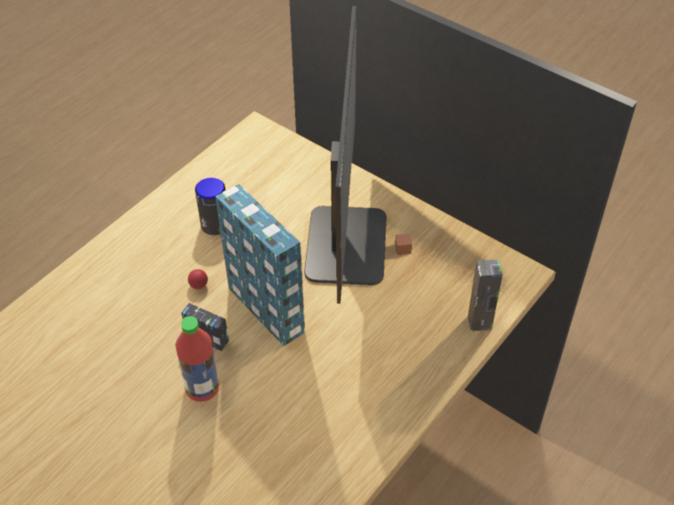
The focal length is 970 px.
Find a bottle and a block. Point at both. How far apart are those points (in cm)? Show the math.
Bottle: pixel (196, 361), depth ≈ 175.2 cm
Block: pixel (403, 244), depth ≈ 207.1 cm
Offset across the image ≈ 45.0 cm
Depth offset = 207.1 − 175.2 = 31.9 cm
Straight-line distance = √(offset across the image² + depth offset²) = √(45.0² + 31.9²) = 55.2 cm
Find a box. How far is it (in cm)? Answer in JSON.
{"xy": [262, 263], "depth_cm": 180.0}
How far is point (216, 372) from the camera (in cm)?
183.0
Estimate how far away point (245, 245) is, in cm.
182.3
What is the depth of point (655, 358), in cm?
298.4
